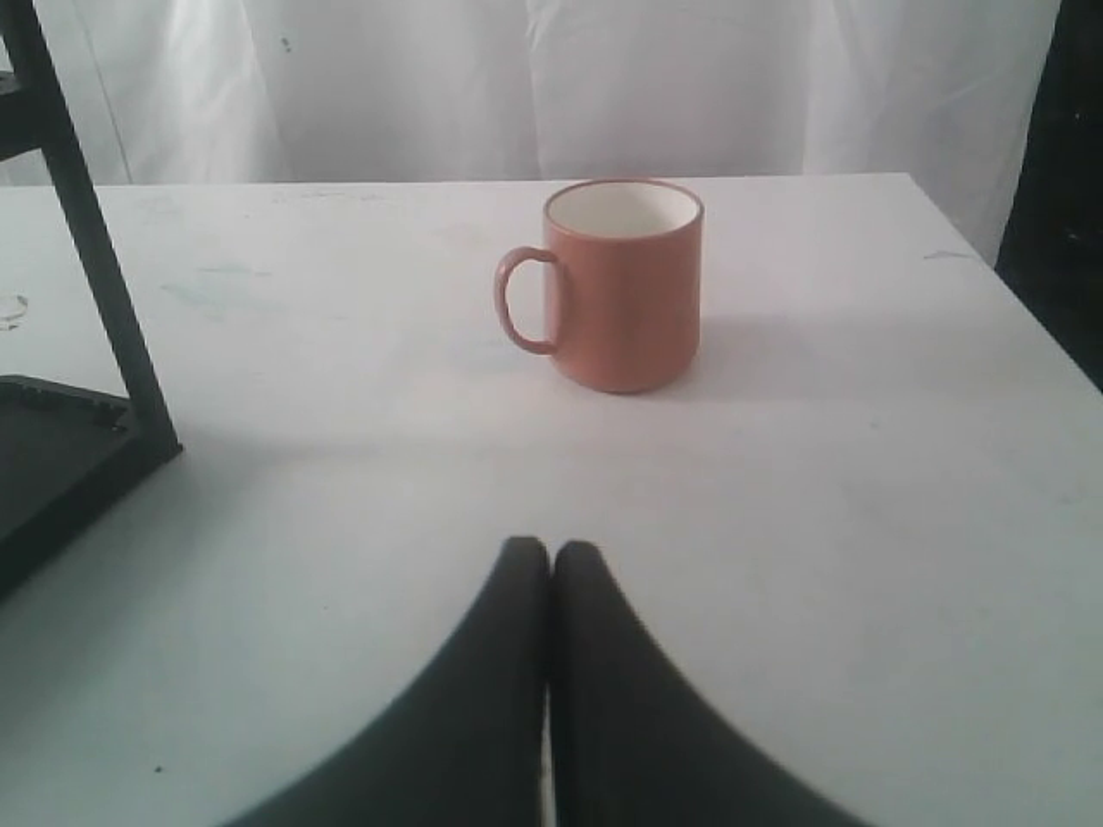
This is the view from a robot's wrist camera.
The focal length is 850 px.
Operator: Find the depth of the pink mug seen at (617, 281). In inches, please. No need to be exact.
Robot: 16 in
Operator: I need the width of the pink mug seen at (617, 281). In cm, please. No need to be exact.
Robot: 11 cm
